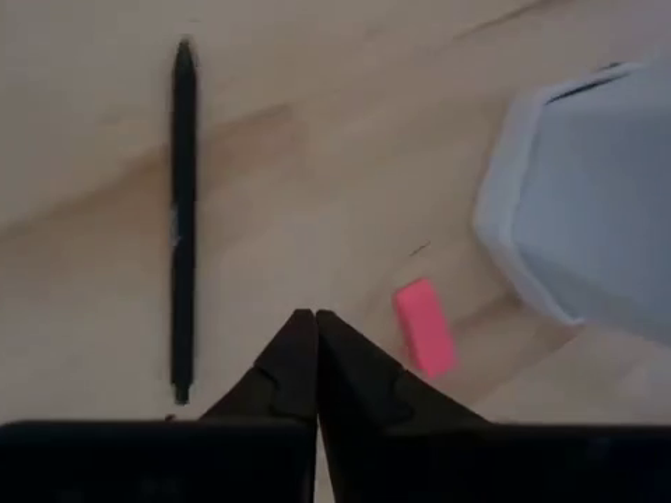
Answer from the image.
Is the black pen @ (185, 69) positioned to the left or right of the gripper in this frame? Left!
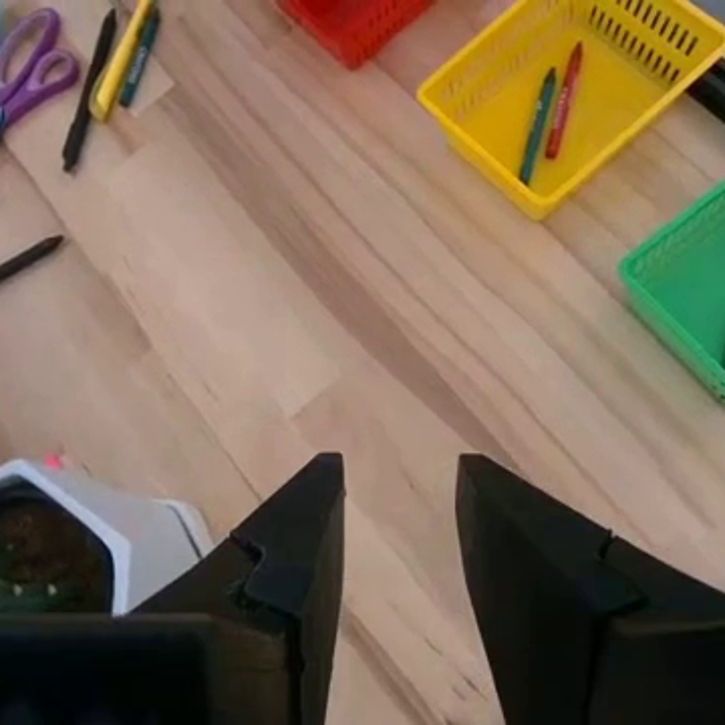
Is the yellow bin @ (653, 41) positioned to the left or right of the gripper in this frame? Right!
